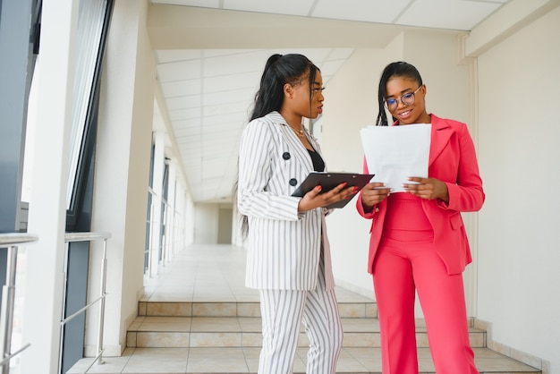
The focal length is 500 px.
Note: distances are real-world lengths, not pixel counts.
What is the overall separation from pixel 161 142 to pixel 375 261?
19.3 feet

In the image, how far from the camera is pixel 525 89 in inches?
138

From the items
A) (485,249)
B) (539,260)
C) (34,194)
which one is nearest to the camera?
(34,194)

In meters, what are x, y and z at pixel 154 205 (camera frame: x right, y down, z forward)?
(-1.80, 0.26, 7.11)

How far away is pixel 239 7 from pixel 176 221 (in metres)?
9.13

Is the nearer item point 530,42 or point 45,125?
point 45,125

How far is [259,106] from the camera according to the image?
182 cm

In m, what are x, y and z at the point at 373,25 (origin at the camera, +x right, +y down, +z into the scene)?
(0.77, -1.32, 4.07)

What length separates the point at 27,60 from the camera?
2133 mm

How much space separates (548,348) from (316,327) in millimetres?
2178

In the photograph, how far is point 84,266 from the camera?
3176 millimetres

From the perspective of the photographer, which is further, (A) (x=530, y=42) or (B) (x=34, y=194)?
(A) (x=530, y=42)

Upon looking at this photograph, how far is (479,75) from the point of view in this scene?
4.12 m

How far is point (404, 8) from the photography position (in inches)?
148

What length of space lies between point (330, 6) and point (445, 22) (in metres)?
0.95

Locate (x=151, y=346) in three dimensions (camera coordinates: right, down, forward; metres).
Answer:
(-0.92, 1.15, 3.58)

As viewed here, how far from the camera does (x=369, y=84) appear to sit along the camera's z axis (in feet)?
16.5

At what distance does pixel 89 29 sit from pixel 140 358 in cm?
213

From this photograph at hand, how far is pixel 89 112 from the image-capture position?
3.21 metres

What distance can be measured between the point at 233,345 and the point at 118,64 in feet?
7.05

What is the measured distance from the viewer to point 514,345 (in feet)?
11.5

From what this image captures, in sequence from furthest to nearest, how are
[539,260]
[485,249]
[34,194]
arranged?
[485,249] > [539,260] > [34,194]

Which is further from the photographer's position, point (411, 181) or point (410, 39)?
point (410, 39)
